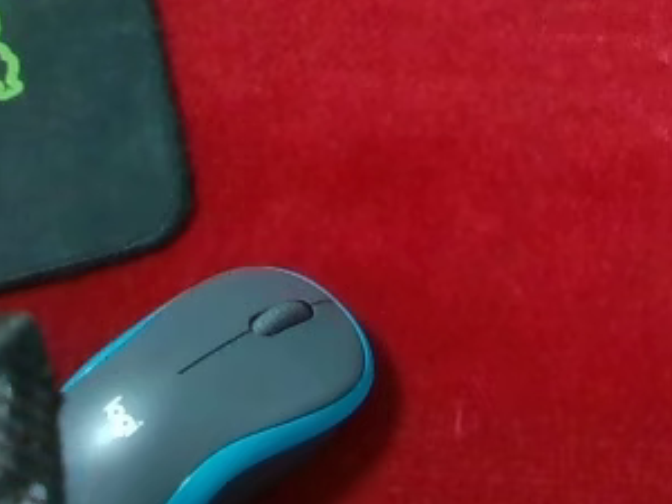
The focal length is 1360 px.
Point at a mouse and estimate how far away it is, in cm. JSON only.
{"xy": [225, 386], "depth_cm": 35.1}
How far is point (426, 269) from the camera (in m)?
0.410
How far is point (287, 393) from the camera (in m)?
0.356
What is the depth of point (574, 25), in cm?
46.9
